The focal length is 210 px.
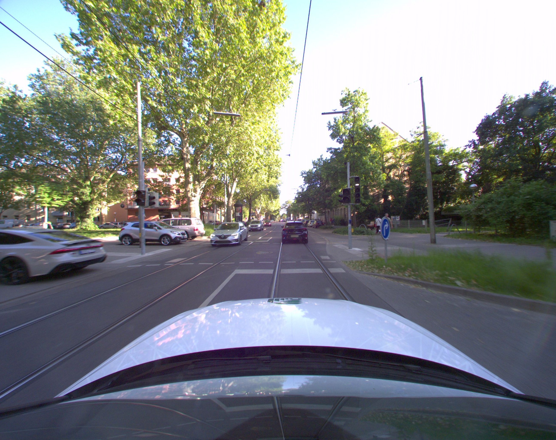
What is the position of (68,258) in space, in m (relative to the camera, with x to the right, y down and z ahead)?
(-5.98, 1.09, 5.82)

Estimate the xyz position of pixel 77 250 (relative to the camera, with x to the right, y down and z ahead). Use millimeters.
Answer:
(-5947, 912, 6063)

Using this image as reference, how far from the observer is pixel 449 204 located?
32.3 meters

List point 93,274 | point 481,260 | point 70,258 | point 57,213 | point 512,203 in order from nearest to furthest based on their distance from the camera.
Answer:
point 481,260
point 70,258
point 93,274
point 512,203
point 57,213

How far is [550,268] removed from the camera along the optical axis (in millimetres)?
4398

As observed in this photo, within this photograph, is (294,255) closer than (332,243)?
Yes

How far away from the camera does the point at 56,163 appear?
109 ft

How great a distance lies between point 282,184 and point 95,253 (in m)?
59.4

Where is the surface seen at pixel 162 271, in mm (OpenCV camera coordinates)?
(-3683, 1609, 6394)

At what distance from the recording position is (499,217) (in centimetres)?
1144

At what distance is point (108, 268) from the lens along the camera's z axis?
724 centimetres

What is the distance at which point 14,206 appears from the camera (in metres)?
45.7

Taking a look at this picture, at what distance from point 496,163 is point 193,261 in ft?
108

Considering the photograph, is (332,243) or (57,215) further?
(57,215)

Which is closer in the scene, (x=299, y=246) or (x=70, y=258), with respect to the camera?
(x=70, y=258)

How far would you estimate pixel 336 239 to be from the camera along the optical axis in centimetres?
1543

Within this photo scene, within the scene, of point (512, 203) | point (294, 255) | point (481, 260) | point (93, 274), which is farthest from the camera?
point (512, 203)

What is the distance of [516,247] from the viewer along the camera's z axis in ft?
31.0

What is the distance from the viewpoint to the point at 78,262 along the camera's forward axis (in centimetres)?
610

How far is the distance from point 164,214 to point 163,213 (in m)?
2.84

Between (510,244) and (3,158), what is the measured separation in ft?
157

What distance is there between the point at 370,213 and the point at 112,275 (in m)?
31.4

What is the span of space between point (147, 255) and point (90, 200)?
30366 millimetres
